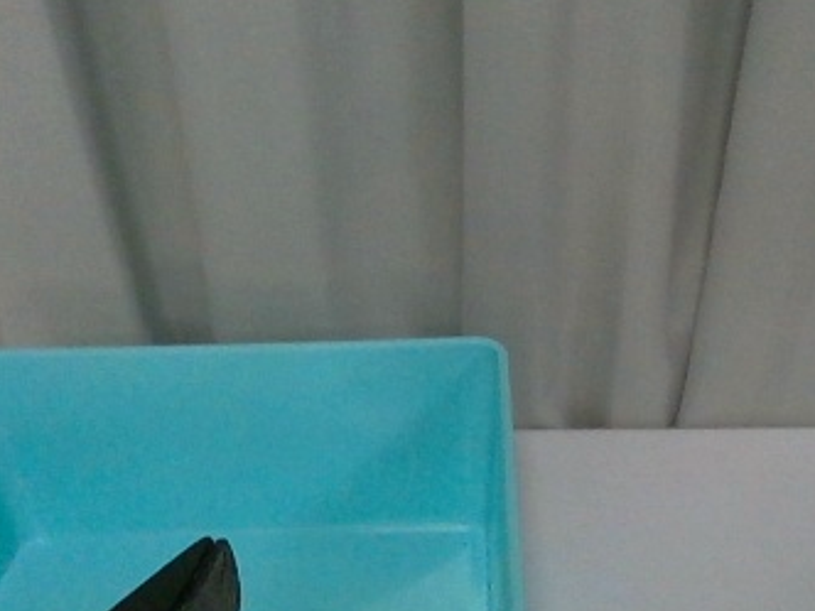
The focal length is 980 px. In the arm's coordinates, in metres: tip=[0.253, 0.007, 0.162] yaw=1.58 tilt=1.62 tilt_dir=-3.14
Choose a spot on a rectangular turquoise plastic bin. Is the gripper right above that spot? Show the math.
Rectangular turquoise plastic bin: at (40, 479)
Where the gripper would land: below the image
Error right in the image ≈ -0.224 m
Error up in the image ≈ 0.288 m
Image right, in the arm's axes = (cos(yaw), sin(yaw)) = (cos(1.58), sin(1.58)) = (-0.009, 1.000)
Image up, in the arm's axes = (-sin(yaw), cos(yaw)) = (-1.000, -0.009)
Move = error right · image right + error up · image up = -0.224 · (-0.009, 1.000) + 0.288 · (-1.000, -0.009) = (-0.286, -0.227) m
New position = tip + move = (0.253, 0.007) + (-0.286, -0.227) = (-0.033, -0.220) m
Length of the move = √((-0.286)² + (-0.227)²) = 0.365 m
Lined up (within 0.02 m)? 0.365 ≥ 0.02, so no
